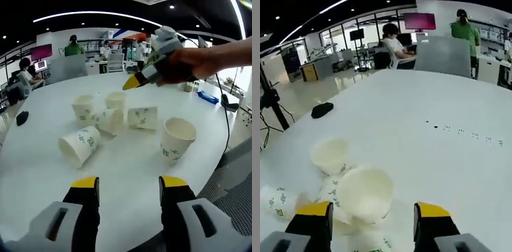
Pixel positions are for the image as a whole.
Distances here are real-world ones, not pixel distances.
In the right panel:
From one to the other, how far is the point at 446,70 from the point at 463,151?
0.900 m

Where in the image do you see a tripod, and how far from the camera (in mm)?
(268,98), 450 mm

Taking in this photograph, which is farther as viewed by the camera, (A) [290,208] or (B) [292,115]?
(B) [292,115]

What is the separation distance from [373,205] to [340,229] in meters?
0.105

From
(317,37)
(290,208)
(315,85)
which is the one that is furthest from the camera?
(317,37)

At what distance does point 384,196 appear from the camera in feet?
0.495

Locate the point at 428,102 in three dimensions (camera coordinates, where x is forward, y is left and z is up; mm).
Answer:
(496, -155, 86)

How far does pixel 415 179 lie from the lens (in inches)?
9.97

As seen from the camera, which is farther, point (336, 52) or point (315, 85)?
point (336, 52)

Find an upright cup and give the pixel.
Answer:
(365, 194)

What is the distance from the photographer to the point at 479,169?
9.69 inches

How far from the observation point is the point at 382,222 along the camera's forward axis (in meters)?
0.191

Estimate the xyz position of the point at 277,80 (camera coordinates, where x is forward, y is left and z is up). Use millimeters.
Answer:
(4436, 4495, 2037)

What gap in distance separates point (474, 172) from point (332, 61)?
16.962ft

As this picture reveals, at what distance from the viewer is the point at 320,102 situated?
2.540m

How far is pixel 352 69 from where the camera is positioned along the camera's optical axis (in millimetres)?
4625

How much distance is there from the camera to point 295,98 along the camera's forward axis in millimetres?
3109

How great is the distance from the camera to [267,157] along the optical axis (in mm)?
341

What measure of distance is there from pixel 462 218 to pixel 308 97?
349.0cm
